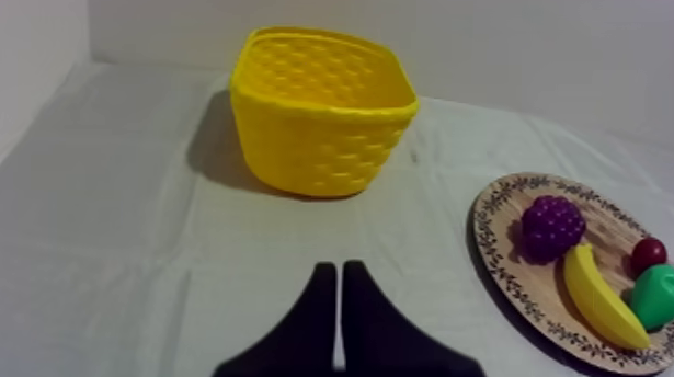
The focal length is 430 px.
The nearer to the camera, of pixel 43,41 and the board at 502,276, is the board at 502,276.
The nearer to the camera, of the basket at 322,111 and pixel 59,11, is the basket at 322,111.
The nearer to the camera, of the grapes at 552,226 and pixel 616,118, is the grapes at 552,226.
The nearer to the camera, of pixel 282,202 and pixel 629,14, is pixel 282,202.
The nearer to the camera, of pixel 669,292 and pixel 144,140, is pixel 669,292.
Going straight from the basket at 322,111 to pixel 144,140 covers 0.245 m.
From the grapes at 552,226 to pixel 282,202 it is 0.289 m.
The board at 502,276 lies at a distance from pixel 43,41 of about 0.644 m.
